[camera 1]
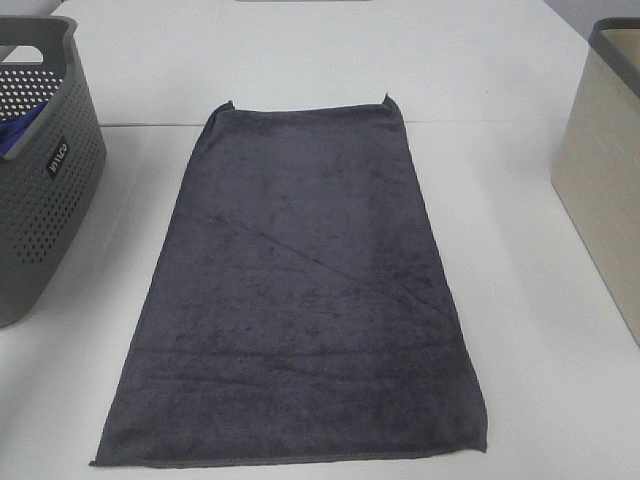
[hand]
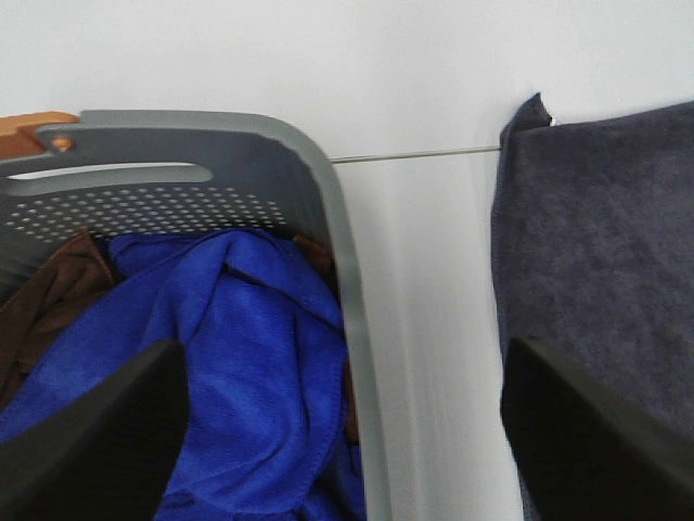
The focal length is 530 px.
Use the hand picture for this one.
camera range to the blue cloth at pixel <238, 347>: 33.6 cm
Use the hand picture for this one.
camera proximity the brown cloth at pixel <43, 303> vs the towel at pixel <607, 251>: The brown cloth
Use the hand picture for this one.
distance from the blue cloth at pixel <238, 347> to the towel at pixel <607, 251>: 29.1 cm
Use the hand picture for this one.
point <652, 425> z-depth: 8.3 cm
